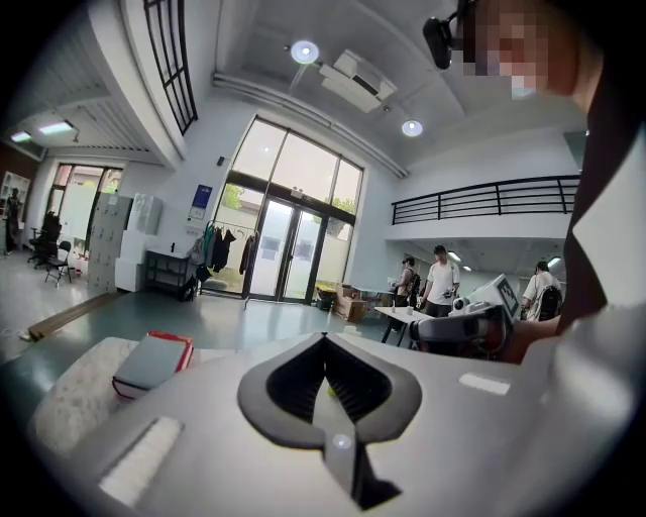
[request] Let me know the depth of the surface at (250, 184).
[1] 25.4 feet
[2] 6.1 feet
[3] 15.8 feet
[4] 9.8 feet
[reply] [4] 9.8 feet
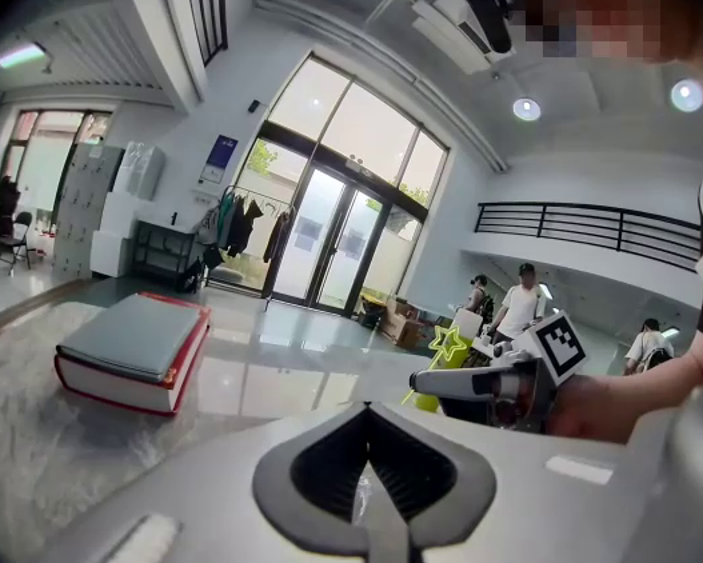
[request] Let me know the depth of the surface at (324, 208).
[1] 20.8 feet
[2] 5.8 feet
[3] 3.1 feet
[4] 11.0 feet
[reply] [4] 11.0 feet
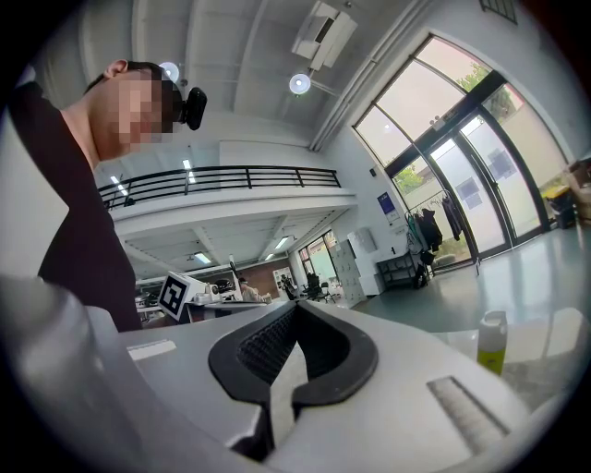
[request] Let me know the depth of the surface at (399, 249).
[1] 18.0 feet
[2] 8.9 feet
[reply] [2] 8.9 feet
